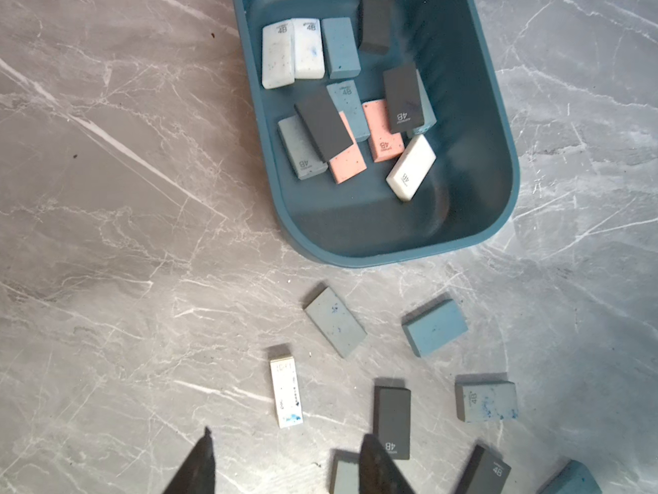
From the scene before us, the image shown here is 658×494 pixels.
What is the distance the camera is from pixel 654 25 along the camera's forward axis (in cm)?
39.7

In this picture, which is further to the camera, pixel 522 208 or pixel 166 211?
pixel 522 208

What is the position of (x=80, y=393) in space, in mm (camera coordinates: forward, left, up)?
(203, 165, -91)

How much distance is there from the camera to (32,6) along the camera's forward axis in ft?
0.786

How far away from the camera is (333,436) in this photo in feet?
0.787

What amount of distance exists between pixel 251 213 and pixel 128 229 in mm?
89

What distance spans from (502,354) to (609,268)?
129mm

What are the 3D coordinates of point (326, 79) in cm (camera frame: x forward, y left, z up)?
(28.9, 0.4, 13.0)

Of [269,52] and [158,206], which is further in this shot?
[269,52]

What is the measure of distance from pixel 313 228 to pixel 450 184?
0.384 feet

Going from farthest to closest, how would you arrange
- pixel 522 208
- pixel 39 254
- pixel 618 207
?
pixel 618 207 → pixel 522 208 → pixel 39 254

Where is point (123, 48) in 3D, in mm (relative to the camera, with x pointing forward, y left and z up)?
(252, 161, 144)

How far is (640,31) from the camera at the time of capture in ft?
1.280

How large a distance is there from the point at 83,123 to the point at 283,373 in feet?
0.735

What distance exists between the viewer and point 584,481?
0.897 feet

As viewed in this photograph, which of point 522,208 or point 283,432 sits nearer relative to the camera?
point 283,432

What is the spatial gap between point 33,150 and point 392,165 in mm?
270

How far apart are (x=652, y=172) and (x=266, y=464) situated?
1.387ft

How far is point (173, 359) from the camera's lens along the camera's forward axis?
8.72 inches

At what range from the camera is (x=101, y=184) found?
230mm

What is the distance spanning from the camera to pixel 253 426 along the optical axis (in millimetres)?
227

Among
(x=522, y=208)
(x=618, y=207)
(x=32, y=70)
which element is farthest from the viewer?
(x=618, y=207)

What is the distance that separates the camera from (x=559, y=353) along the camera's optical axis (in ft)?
0.981
